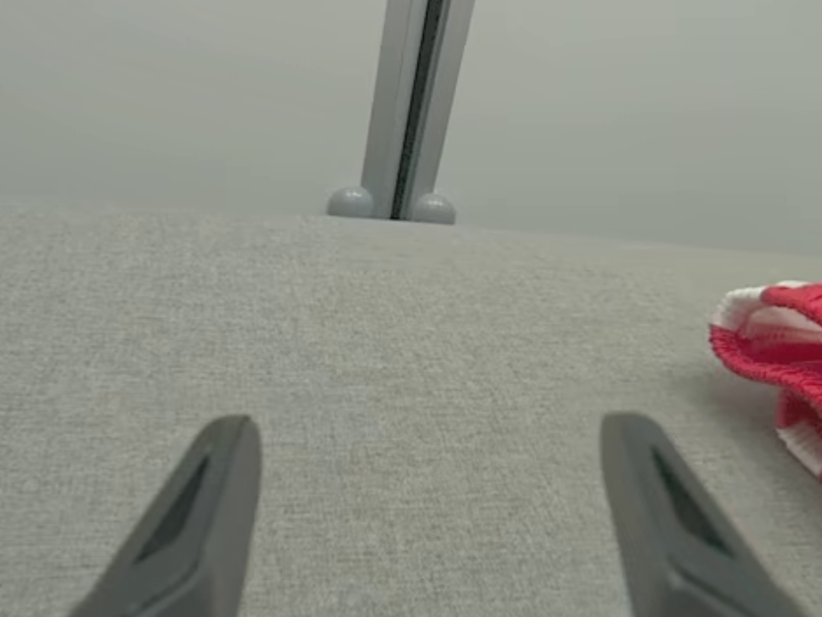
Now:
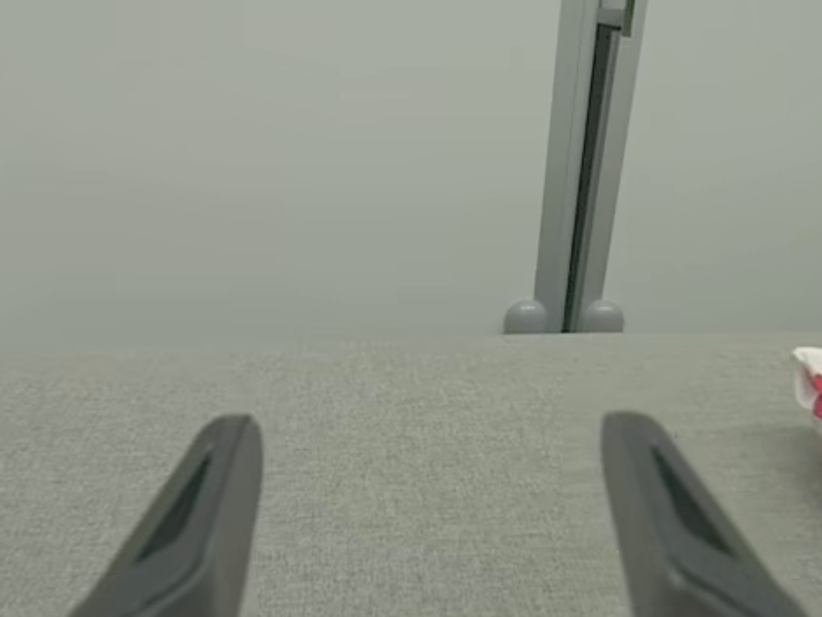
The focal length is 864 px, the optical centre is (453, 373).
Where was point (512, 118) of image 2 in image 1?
out of view
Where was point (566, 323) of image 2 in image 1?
[395, 211]
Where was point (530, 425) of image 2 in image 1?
[308, 315]
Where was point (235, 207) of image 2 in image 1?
[14, 42]
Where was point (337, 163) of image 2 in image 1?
[140, 3]
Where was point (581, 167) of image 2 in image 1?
[420, 44]
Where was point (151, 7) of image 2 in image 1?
out of view
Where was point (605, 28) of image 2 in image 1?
out of view
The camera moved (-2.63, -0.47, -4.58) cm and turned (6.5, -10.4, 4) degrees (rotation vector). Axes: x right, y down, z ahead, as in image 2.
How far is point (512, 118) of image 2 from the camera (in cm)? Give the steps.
Same point in image 1: out of view, so can't triangulate
Estimated depth ~ 70.5 cm
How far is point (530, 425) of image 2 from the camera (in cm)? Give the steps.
Same point in image 1: (308, 315)
Lens distortion: small
Without the rotation = (308, 315) rotated by (-6.5, 10.4, -4) degrees = (466, 418)
Parallax in x = 466 - 530 = -64 px
Pixels from centre = 466 - 453 = 13 px
Depth = (focal length * move right - pixels from centre * move ahead) / parallax = (864 * (-2.63) - 13 * (-4.58)) / (-64) = (-2272.32 - (-59.54)) / (-64) = -2212.78 / (-64) = 34.6 cm
